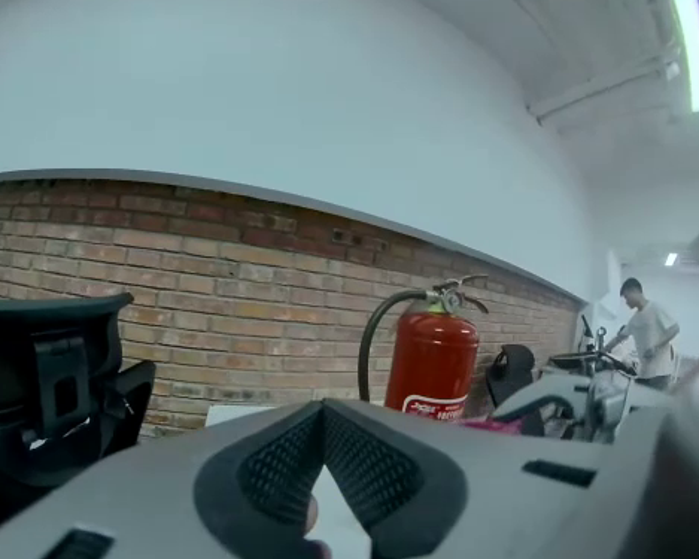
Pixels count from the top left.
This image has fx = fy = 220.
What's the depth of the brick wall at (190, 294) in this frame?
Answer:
58.8 cm
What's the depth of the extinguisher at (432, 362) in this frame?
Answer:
29.2 cm
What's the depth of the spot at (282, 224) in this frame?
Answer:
71.7 cm
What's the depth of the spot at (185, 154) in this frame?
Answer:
45.9 cm
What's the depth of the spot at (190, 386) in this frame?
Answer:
57.3 cm
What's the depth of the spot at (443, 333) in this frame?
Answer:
29.7 cm
